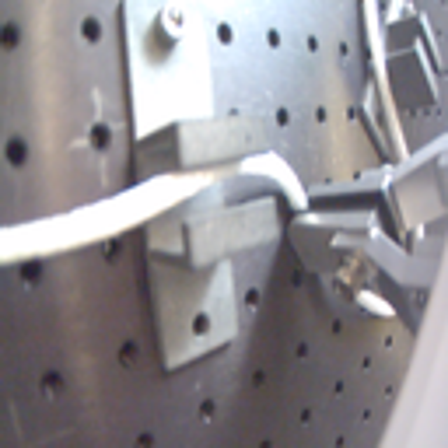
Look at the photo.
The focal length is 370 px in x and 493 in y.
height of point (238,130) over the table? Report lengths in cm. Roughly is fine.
3 centimetres
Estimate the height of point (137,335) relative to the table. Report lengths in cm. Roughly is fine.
0 centimetres
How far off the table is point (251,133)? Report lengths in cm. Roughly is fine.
3 centimetres
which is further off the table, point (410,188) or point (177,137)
point (410,188)
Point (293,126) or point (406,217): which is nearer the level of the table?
point (293,126)
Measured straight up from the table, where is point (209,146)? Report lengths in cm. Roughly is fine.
3 centimetres
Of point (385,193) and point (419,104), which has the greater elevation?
point (385,193)
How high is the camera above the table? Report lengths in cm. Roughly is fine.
10 centimetres
